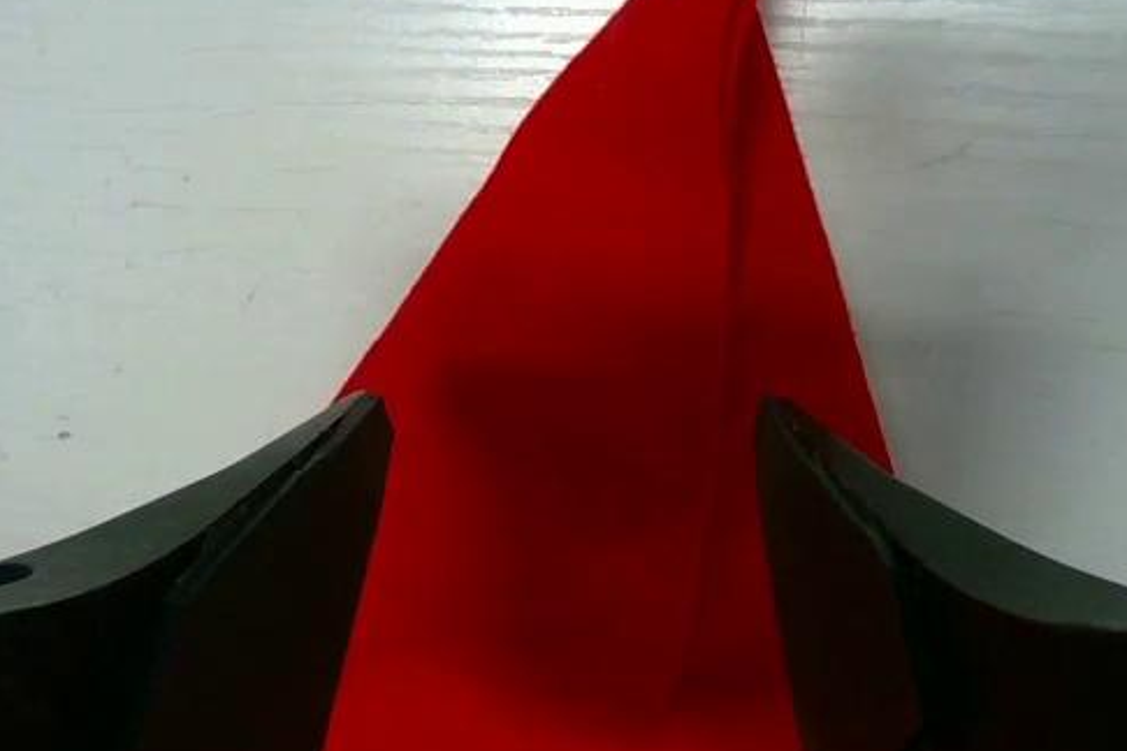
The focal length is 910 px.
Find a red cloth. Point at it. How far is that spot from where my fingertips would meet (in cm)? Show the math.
Where the fingertips would meet: pixel (569, 418), depth ≈ 14.9 cm
Red cloth: pixel (564, 687), depth ≈ 18.0 cm
Forward = object depth - fingertip depth = 18.0 - 14.9 = 3.1 cm
Right of the fingertips ≈ -0.2 cm
Down from the fingertips ≈ 5.7 cm
Total distance = √(forward² + right² + down²) = √(3.1² + (-0.2)² + 5.7²) = 6.5 cm
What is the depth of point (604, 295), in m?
0.156
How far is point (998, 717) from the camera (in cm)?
6.0
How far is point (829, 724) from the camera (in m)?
0.104
